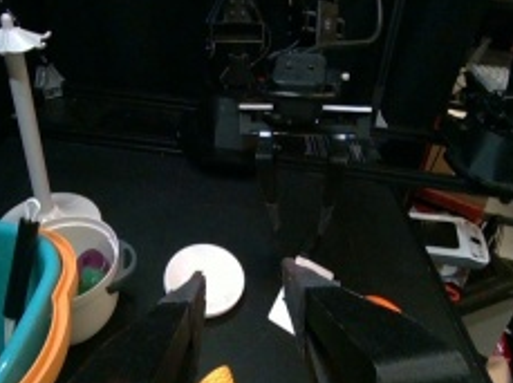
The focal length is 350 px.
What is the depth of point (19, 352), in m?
0.21
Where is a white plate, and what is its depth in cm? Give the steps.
Pixel: (222, 269)
Endpoints: (175, 256), (239, 298)
Span in pixels = sqrt((239 - 175)^2 + (298 - 256)^2) = 77 px
Physical span ≈ 10.0 cm
Distance = focal length * physical span / span in pixels = 350 * 10.0 / 77 = 45.5 cm
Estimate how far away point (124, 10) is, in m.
0.80
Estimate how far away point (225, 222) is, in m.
0.55
